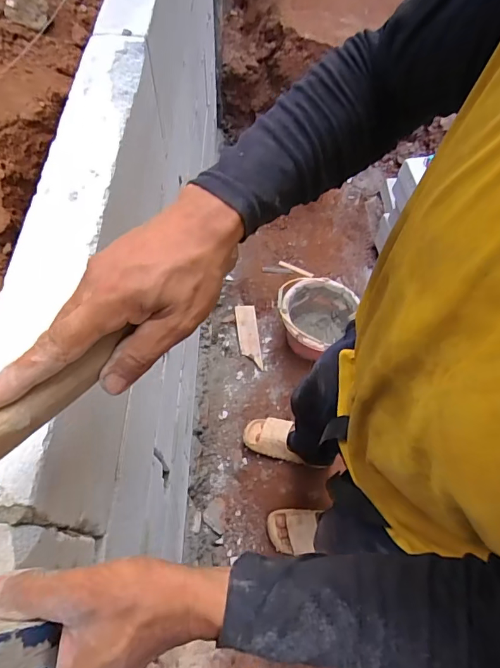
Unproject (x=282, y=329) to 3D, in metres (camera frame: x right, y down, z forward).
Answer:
(0.127, -0.016, 1.682)

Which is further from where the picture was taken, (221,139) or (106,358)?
(221,139)

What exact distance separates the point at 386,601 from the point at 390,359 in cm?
16.8

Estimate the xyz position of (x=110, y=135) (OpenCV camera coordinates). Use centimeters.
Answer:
(-15.9, -22.5, 49.3)

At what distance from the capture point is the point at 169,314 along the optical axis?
0.282 m

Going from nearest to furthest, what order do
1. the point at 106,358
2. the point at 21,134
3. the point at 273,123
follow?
the point at 106,358 < the point at 273,123 < the point at 21,134

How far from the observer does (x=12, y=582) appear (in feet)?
0.864

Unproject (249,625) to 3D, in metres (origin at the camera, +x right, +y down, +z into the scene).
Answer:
(0.000, 0.189, 0.281)

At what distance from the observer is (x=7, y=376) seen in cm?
24.5

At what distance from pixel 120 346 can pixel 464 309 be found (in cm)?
21.3

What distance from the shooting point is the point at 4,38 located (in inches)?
46.94

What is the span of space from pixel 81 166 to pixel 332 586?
45.5 centimetres

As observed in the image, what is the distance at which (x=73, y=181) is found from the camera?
45.4 cm

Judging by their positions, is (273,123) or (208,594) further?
(273,123)

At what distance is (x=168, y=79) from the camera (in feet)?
4.013

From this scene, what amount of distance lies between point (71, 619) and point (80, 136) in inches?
18.19

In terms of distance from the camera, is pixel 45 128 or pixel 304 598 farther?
pixel 45 128

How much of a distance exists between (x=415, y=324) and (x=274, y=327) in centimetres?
138.7

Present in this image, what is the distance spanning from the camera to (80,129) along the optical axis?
0.495 m

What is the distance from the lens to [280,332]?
167.7 centimetres

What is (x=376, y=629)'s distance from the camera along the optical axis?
287 millimetres

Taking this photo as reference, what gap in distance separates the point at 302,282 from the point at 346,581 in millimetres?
1275

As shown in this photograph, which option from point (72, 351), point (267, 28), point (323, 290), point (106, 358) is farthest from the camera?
point (267, 28)
